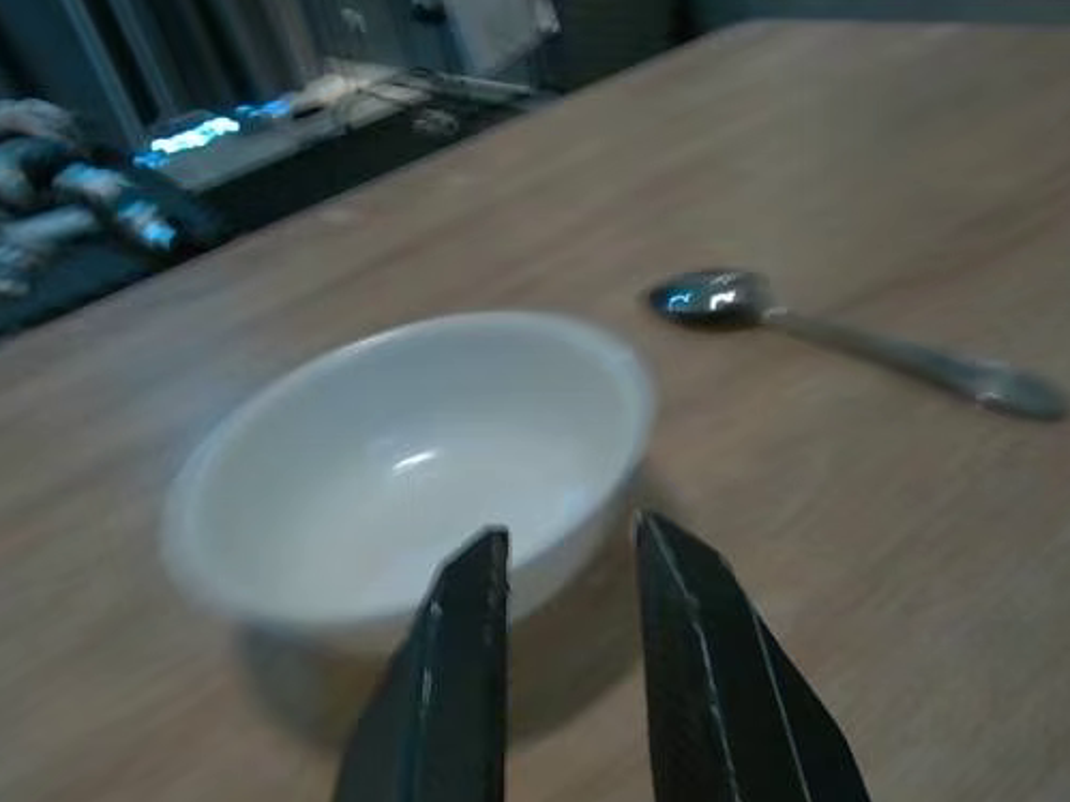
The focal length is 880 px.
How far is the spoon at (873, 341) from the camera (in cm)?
33.5
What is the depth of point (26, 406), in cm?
48.8
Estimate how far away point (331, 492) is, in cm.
30.6
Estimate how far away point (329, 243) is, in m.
0.575
